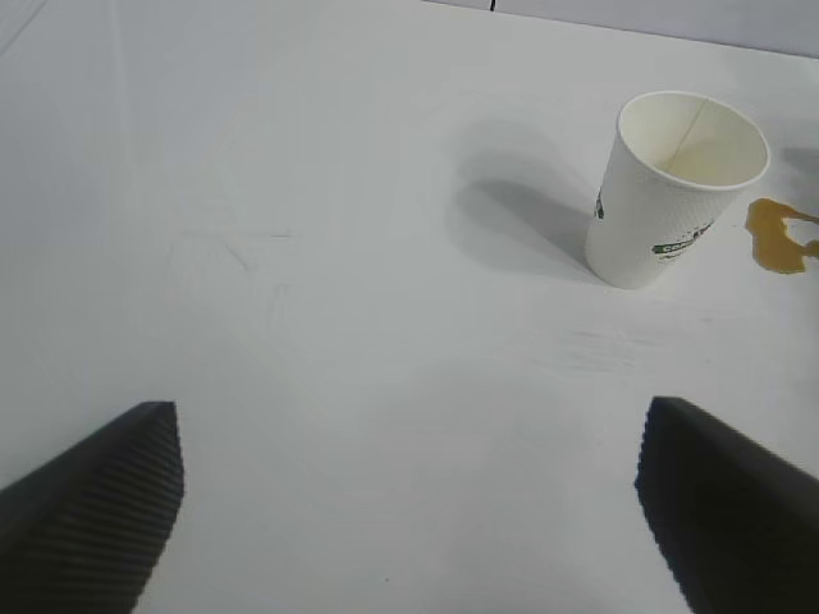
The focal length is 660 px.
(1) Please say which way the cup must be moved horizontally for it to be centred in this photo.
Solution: left
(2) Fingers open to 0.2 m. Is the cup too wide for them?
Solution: no
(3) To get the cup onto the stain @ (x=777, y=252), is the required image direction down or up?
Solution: down
